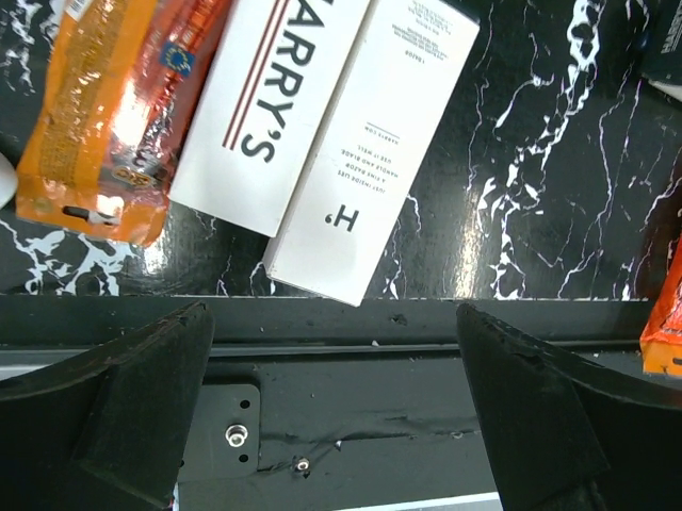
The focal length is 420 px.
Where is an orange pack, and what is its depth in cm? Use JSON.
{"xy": [131, 59], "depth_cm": 19.1}
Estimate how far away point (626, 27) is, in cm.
26.9
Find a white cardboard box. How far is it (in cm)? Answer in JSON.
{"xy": [282, 52], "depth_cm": 19.6}
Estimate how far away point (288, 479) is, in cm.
28.6
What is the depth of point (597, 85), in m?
0.28
